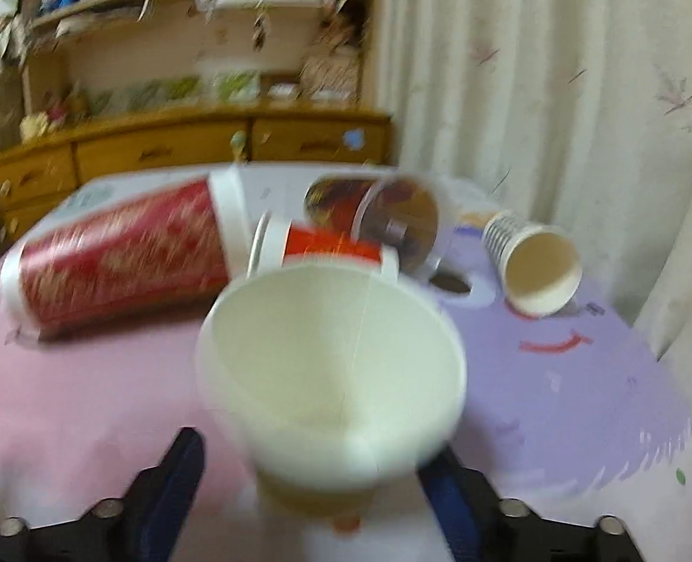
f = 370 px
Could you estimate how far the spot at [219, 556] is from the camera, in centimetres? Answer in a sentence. The distance between the lens and the spot at [219, 556] is 10.7 cm.
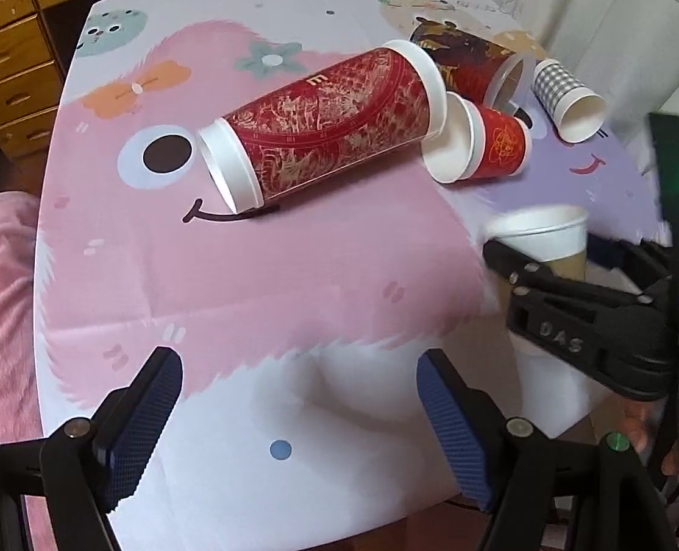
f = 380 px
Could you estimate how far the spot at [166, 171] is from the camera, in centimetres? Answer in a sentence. The distance between the lens and the spot at [166, 171] is 27.1 cm.
